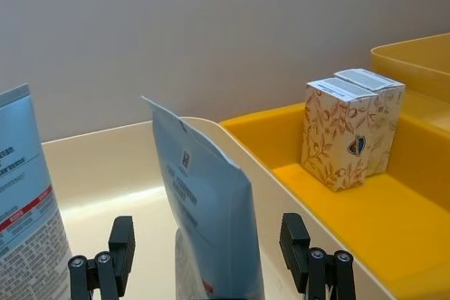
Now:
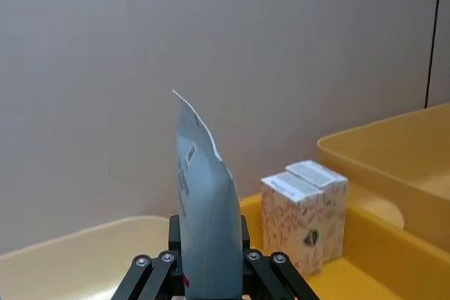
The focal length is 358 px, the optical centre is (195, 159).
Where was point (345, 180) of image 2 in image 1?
[402, 86]
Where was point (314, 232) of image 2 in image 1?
[361, 140]
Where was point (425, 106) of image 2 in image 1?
out of view
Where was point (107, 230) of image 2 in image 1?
[142, 128]
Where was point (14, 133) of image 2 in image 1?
[50, 12]
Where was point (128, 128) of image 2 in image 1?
[168, 16]
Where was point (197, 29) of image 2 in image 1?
out of view
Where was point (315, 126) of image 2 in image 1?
[370, 34]
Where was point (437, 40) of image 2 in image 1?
out of view
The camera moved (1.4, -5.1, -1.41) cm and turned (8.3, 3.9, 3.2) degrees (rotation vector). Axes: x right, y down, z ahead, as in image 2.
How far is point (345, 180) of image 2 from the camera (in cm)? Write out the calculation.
In image 1: (402, 86)
Lens distortion: small
With the camera's turn undone = (402, 86) rotated by (-8.3, -3.9, -3.2) degrees = (364, 130)
Shift in y = 130 - 180 = -50 px
Pixels from centre = 130 - 159 = -29 px
Depth = (focal length * move down - pixels from centre * move ahead) / shift = (358 * (-5.1) - (-29) * (-1.41)) / (-50) = (-1825.8 - 40.89) / (-50) = -1866.69 / (-50) = 37.3 cm
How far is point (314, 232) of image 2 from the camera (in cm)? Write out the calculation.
In image 1: (361, 140)
Lens distortion: small
With the camera's turn undone = (361, 140) rotated by (-8.3, -3.9, -3.2) degrees = (333, 183)
Shift in y = 183 - 232 = -49 px
Pixels from centre = 183 - 159 = 24 px
Depth = (focal length * move down - pixels from centre * move ahead) / shift = (358 * (-5.1) - 24 * (-1.41)) / (-49) = (-1825.8 - (-33.84)) / (-49) = -1791.96 / (-49) = 36.6 cm
